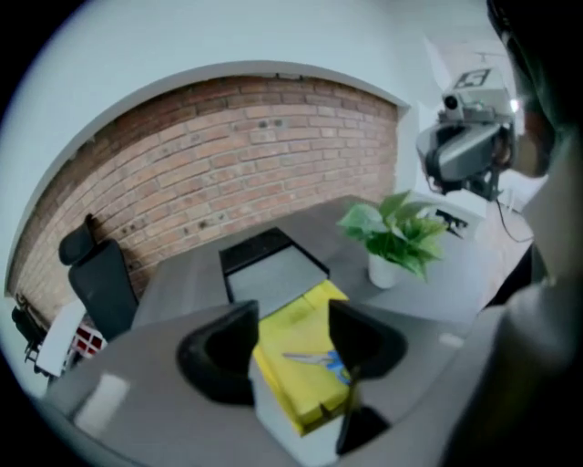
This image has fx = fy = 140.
### Please report the distance between the lens and the container near column 269, row 273.
The camera is 30.5 centimeters from the container near column 269, row 273.

### Looking at this photo, what's the depth of the scissors near column 319, row 360?
Depth: 17.0 centimeters.

### Kindly provide the distance between the container near column 269, row 273 and the scissors near column 319, row 360.
19.9 centimeters or so.

### More than 10 centimeters between the camera and the point at column 273, row 295?
Yes.

